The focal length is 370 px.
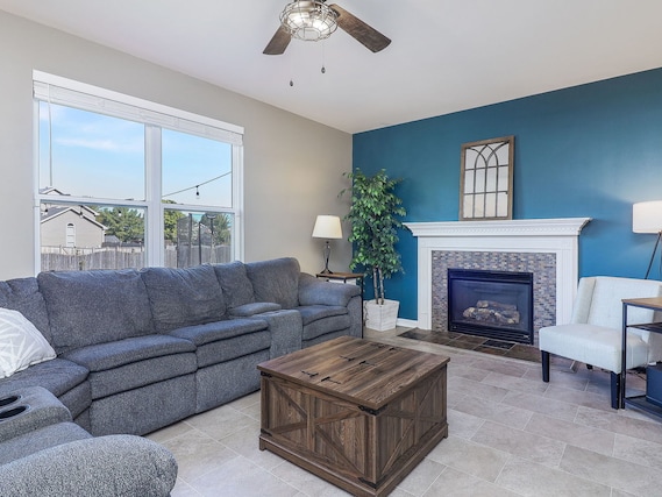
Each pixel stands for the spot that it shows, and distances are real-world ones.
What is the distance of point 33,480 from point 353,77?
3612 mm

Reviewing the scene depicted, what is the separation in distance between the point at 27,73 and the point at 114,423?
249 centimetres

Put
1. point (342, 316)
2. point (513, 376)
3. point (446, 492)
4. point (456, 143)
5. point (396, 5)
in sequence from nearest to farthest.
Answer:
point (446, 492)
point (396, 5)
point (513, 376)
point (342, 316)
point (456, 143)

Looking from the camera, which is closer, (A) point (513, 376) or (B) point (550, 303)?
(A) point (513, 376)

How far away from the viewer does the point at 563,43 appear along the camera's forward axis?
9.42 feet

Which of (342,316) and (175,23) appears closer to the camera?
(175,23)

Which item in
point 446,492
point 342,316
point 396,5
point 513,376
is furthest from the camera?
point 342,316

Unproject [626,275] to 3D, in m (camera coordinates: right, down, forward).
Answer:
(2.85, 0.26, 3.45)

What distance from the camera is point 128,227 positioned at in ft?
10.9

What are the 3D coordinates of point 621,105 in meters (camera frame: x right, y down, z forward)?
(2.81, -1.38, 3.46)

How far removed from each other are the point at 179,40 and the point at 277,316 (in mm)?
2320

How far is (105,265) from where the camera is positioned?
3203 mm

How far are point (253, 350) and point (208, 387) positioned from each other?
16.1 inches

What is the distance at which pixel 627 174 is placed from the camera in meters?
3.45

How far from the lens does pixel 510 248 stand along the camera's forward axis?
162 inches

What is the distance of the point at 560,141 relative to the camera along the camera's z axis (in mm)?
3826

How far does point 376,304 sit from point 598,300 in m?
2.48

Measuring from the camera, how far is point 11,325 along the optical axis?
6.87 feet

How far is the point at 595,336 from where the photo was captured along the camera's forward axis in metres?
2.67

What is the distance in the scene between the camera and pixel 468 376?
3.18 meters

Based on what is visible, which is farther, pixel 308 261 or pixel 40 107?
pixel 308 261

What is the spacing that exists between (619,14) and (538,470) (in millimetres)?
2990

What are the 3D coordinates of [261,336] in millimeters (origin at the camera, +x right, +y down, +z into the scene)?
(-547, 699, 2954)
